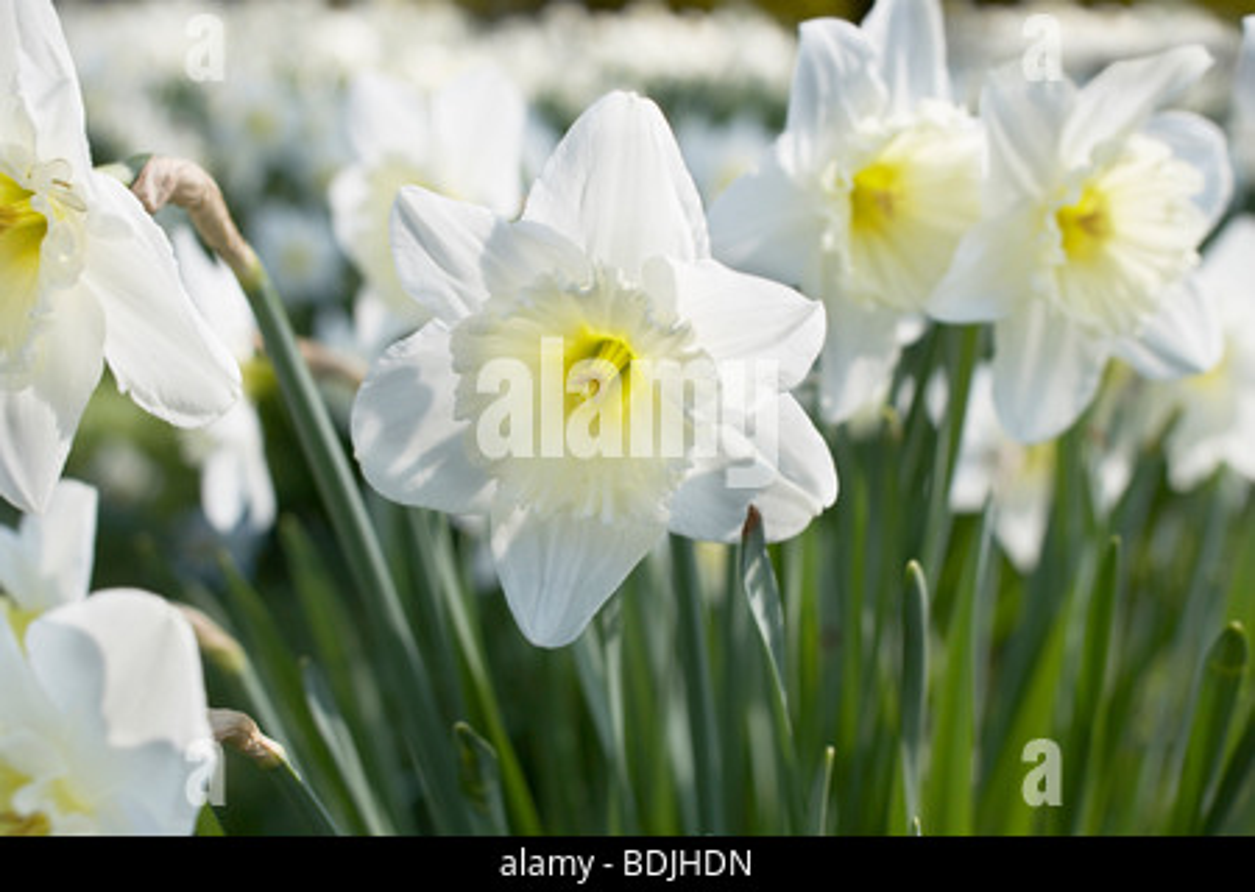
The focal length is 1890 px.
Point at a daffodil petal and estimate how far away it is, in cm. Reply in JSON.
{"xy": [154, 321], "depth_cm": 30.4}
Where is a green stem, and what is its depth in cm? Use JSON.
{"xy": [355, 542], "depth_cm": 36.2}
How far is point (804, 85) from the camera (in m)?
0.360
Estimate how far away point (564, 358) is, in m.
0.337
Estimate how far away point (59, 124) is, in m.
0.297
